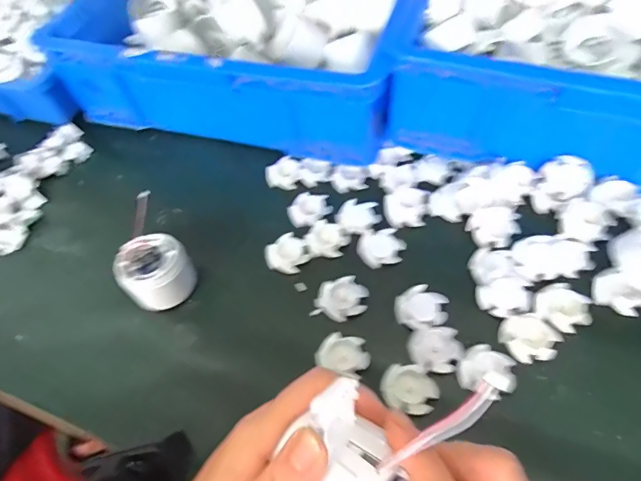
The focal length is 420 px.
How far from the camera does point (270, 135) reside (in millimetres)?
481

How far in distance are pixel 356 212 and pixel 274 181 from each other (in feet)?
0.355

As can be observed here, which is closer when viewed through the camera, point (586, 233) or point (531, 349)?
point (531, 349)

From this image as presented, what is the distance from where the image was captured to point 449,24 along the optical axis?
41.2 cm

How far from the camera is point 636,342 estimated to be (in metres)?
0.352

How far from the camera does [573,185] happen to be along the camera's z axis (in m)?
0.410

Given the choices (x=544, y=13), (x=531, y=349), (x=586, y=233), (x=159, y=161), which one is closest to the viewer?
(x=531, y=349)

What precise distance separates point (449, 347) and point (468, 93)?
0.235 m

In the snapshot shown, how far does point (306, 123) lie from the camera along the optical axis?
1.487 ft

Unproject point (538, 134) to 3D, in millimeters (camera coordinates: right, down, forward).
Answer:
(214, -104, 408)

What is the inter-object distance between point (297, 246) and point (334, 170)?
107 millimetres

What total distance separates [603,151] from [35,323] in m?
0.577

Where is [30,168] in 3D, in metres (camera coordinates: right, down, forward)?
(-0.363, -0.090, 0.522)

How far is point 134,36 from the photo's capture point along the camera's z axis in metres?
0.546

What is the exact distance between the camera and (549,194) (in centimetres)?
42.2

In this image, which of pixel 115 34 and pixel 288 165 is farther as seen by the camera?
pixel 115 34

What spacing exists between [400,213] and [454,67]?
0.472 ft

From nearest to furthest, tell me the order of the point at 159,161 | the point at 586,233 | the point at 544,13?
the point at 586,233, the point at 544,13, the point at 159,161

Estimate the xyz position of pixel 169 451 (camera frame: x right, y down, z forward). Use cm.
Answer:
(-9.3, 13.0, 25.6)

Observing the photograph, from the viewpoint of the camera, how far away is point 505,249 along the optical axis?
0.397 meters

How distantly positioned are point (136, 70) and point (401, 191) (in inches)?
12.41

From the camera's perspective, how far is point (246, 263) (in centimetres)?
43.6

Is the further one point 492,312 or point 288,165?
point 288,165
